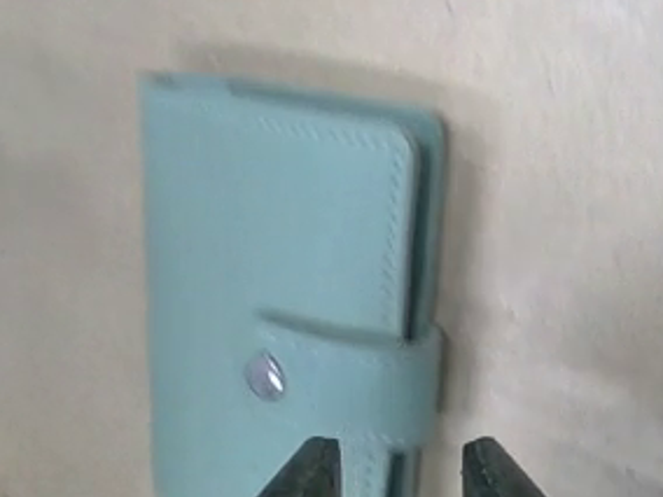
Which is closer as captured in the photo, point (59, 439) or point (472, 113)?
point (472, 113)

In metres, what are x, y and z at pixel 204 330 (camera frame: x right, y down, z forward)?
(-0.028, 0.018, 0.203)

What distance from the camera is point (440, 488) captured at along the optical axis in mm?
191

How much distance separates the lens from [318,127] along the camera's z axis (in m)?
0.174

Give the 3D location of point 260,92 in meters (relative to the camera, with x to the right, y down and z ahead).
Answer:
(-0.015, -0.033, 0.202)

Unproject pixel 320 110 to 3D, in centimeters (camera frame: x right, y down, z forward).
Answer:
(-0.2, -2.6, 17.8)

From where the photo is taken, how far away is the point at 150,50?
227 mm

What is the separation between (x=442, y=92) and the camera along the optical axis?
6.88 inches

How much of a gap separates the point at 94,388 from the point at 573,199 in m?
0.165

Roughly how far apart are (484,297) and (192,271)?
65 mm

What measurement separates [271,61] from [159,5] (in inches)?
1.46

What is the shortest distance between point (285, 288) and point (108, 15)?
0.305 ft

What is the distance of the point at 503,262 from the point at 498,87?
0.104 ft

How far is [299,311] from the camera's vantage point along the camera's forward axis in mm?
183

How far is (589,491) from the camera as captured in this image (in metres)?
0.167

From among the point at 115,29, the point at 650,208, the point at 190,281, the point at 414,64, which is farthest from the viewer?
the point at 115,29

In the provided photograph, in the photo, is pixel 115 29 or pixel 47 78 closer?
pixel 115 29

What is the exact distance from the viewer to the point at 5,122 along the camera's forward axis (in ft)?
0.898

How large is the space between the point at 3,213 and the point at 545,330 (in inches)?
7.14

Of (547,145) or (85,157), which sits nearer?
(547,145)

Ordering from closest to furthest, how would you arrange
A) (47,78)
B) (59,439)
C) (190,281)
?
(190,281)
(47,78)
(59,439)

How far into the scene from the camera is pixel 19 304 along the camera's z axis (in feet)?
0.948

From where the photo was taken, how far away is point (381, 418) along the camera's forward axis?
0.575ft
